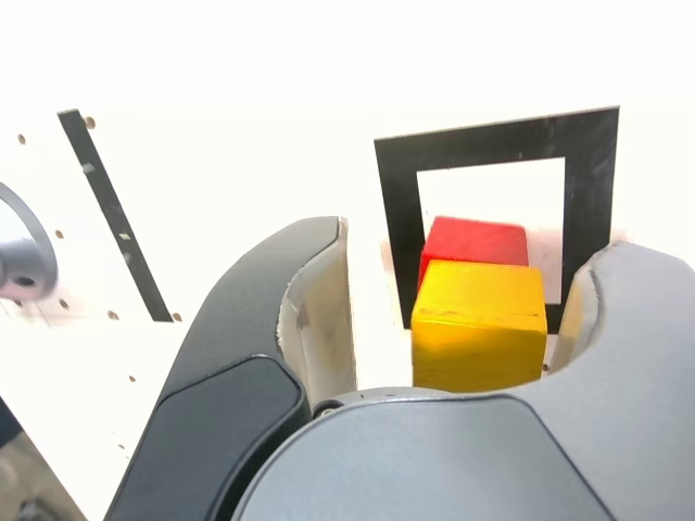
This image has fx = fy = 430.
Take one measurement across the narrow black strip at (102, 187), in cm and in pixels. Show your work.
Real size ≈ 14.8 cm
Endpoints: (67, 110), (162, 320)
Size in the image = √((162 − 67)² + (320 − 110)²) = 230 px
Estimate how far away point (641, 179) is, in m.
0.167
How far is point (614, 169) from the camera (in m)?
0.169
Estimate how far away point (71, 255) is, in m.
0.308
